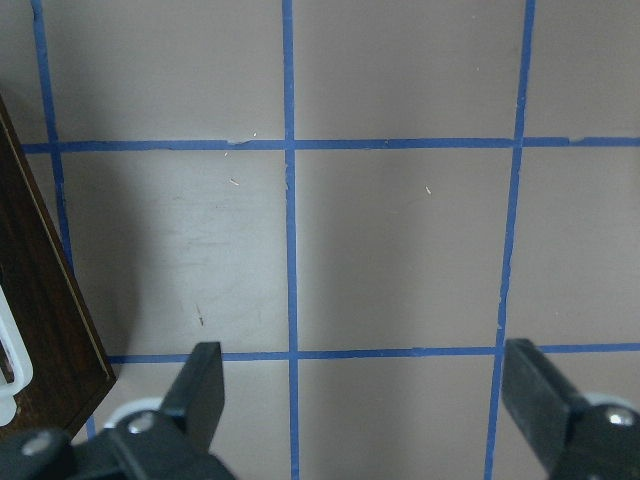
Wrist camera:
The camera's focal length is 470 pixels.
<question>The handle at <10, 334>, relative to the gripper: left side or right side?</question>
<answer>left</answer>
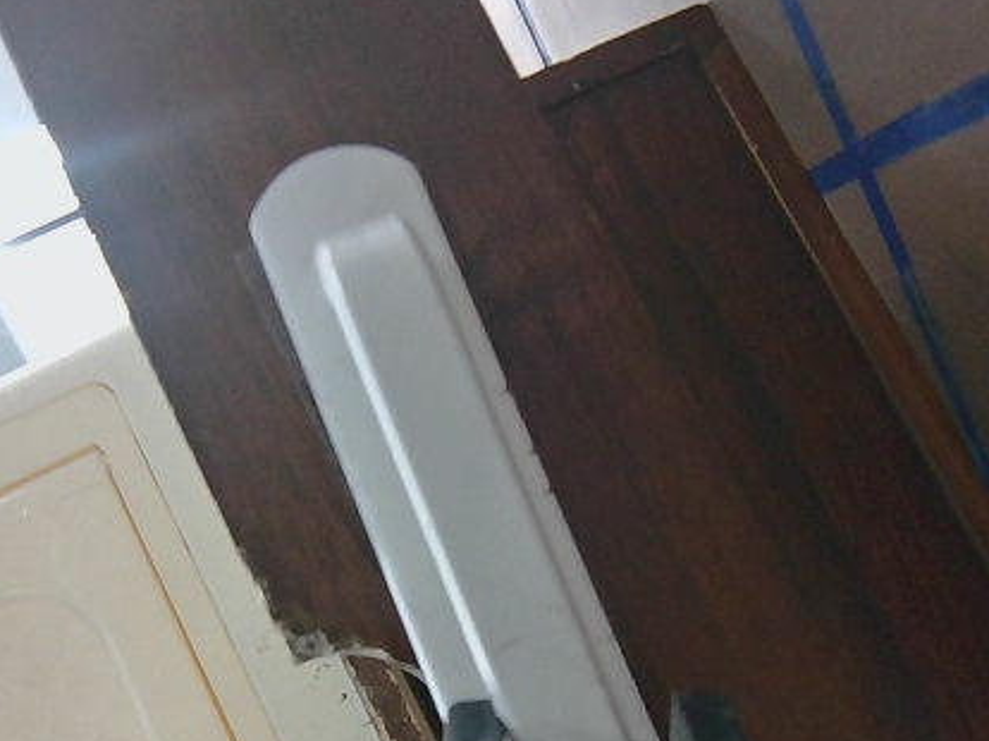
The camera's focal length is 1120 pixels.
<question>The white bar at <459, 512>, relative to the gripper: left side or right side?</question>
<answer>left</answer>
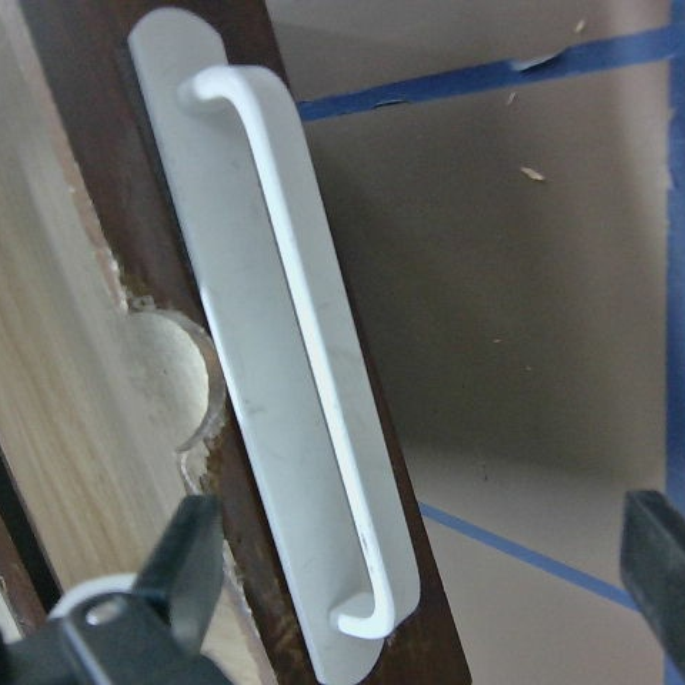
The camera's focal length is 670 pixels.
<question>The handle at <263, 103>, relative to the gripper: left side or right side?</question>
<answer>left</answer>
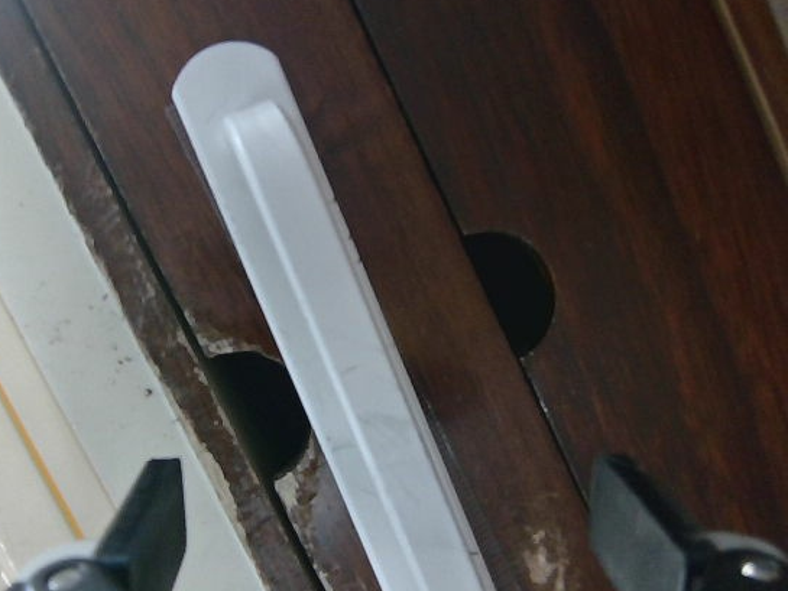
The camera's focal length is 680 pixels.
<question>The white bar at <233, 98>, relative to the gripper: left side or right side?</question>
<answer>left</answer>
